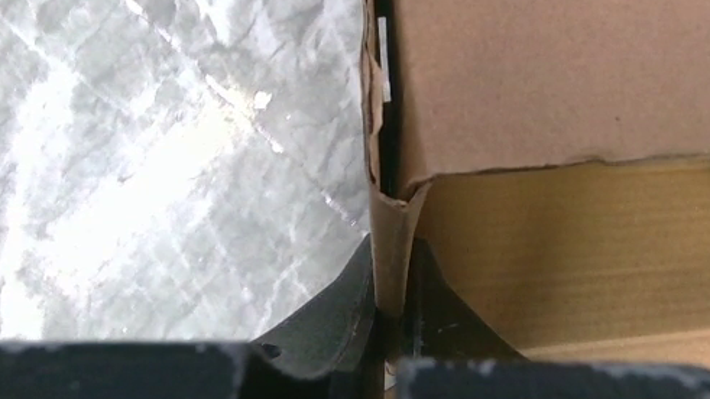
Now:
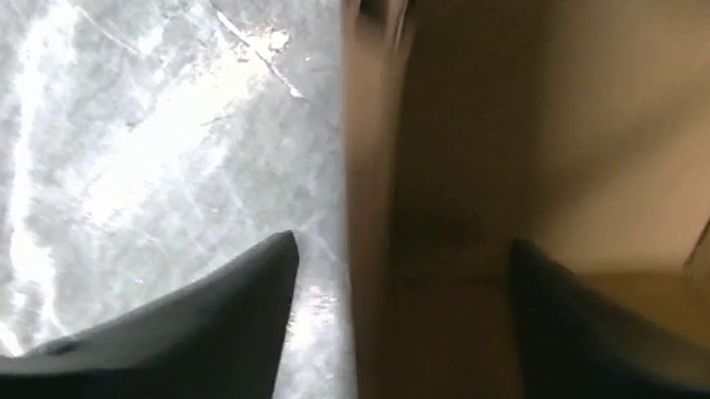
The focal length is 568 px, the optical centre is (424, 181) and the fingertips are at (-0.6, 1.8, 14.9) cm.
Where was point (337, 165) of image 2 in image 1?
[316, 214]
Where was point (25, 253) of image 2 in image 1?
[14, 305]
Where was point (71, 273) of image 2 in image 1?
[58, 324]
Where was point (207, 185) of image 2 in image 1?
[193, 235]
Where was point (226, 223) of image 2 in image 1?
[211, 271]
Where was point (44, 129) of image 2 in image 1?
[38, 185]
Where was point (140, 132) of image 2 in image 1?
[130, 186]
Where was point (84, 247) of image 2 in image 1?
[72, 298]
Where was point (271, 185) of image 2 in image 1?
[253, 234]
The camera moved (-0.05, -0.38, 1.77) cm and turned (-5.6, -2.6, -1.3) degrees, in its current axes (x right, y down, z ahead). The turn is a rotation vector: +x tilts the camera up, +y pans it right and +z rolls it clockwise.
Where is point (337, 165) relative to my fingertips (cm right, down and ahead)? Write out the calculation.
Match in image 1: (316, 214)
Lens distortion: small
With the camera's turn undone = (316, 214) rotated by (5.6, 2.6, 1.3) degrees = (342, 156)
Shift in y = 156 - 165 = -9 px, too small to triangulate
Depth: about 21.0 cm
Right of the camera = (x - centre x) * depth / focal length = (337 - 424) * 21.0 / 568 = -3.2 cm
Down from the camera = (y - centre y) * depth / focal length = (165 - 181) * 21.0 / 568 = -0.6 cm
From the fingertips = (right, down, depth) - fingertips = (-3.2, -0.6, 21.0) - (-0.6, 1.8, 14.9) = (-2.6, -2.4, 6.1) cm
If I closed now, would that point be between the fingertips? no
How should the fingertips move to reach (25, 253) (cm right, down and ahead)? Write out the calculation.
Match in image 1: (14, 305)
Lens distortion: small
With the camera's turn undone = (14, 305) rotated by (5.6, 2.6, 1.3) degrees = (56, 236)
Shift in x = 56 - 25 = 31 px
Pixels from centre = 56 - 424 = -368 px
Depth = (focal length * move right - pixels from centre * move ahead) / shift = (568 * (-0.05) - (-368) * 1.77) / 31 = (-28.4 - (-651.36)) / 31 = 622.96 / 31 = 20.1 cm
Right of the camera: about -14.3 cm
Down from the camera: about 2.6 cm
From the fingertips = (right, down, depth) - fingertips = (-14.3, 2.6, 20.1) - (-0.6, 1.8, 14.9) = (-13.7, 0.8, 5.2) cm
If I closed now, would that point be between the fingertips? no
